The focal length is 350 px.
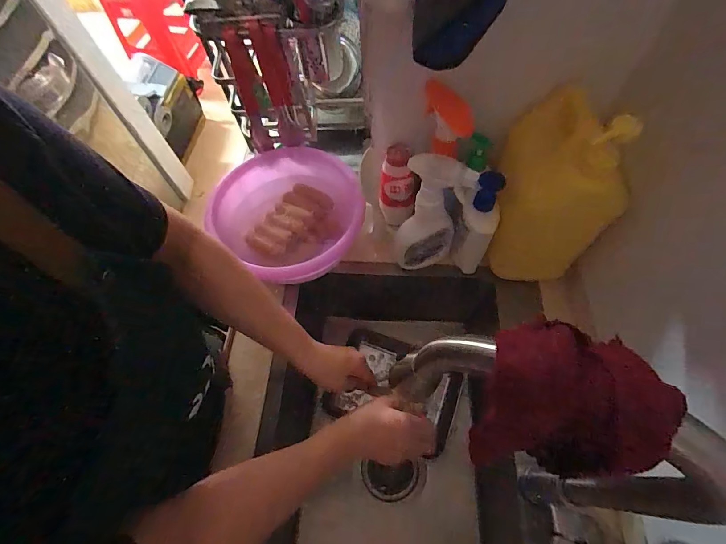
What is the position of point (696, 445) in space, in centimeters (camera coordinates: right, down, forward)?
(16.6, 8.6, 17.7)

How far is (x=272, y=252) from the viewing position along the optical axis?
2.052ft

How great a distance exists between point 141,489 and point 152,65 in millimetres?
2397

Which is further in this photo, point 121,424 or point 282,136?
point 282,136

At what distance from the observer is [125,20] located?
81.30 inches

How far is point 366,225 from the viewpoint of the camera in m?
0.678

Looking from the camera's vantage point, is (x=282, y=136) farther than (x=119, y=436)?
Yes

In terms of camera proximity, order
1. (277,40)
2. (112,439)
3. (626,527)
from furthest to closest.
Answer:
1. (277,40)
2. (626,527)
3. (112,439)

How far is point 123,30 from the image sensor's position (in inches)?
83.52

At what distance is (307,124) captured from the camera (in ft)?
2.108

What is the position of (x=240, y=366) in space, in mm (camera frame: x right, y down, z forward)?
(-201, 156, 584)

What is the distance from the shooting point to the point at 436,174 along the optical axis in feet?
1.540

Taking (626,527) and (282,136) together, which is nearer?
(626,527)

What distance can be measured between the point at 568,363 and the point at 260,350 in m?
0.505

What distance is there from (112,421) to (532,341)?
1.351ft

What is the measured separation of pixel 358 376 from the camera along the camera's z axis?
19.61 inches

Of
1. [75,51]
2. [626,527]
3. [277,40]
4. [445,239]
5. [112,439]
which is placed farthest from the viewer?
[75,51]

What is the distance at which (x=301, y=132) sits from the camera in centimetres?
64.9

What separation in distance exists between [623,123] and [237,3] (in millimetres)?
539

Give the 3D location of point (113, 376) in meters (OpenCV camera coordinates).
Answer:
(-0.269, 0.113, 0.384)

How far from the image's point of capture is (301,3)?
19.05 inches

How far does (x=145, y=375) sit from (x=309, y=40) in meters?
0.506

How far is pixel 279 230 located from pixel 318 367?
0.279 meters
